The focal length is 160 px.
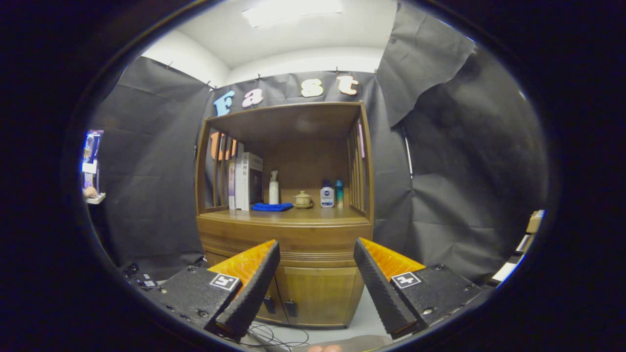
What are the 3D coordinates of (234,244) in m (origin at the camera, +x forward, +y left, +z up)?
(0.385, 0.247, -0.225)

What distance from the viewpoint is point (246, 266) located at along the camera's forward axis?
0.09 m

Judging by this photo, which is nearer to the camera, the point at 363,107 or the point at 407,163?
the point at 363,107

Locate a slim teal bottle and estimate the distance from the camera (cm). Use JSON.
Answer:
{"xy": [339, 192], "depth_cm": 72.4}

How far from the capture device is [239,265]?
8.5cm

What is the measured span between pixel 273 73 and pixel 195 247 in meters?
2.13

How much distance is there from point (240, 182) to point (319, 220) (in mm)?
376

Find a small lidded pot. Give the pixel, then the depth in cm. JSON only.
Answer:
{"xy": [302, 199], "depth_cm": 66.9}

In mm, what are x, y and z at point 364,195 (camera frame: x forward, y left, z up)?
(475, -145, -62)

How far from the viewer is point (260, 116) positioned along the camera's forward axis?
0.48 m

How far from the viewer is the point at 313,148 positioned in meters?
0.77

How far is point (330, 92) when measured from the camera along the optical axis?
1.13 m

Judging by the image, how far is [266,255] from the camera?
0.11 m

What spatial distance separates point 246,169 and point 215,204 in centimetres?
20.8

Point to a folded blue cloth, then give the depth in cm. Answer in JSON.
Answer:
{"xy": [271, 207], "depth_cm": 60.4}

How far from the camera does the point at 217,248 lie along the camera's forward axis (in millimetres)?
383

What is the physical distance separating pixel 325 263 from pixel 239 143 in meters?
0.74

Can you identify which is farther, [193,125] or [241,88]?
[241,88]

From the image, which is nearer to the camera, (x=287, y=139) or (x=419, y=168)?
(x=287, y=139)

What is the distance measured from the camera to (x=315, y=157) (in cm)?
76.1

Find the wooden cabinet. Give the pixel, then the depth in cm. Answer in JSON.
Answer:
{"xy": [318, 293], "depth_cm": 35.8}

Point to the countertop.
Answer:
(313, 215)

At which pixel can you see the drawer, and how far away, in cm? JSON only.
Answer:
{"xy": [318, 242], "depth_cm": 37.7}
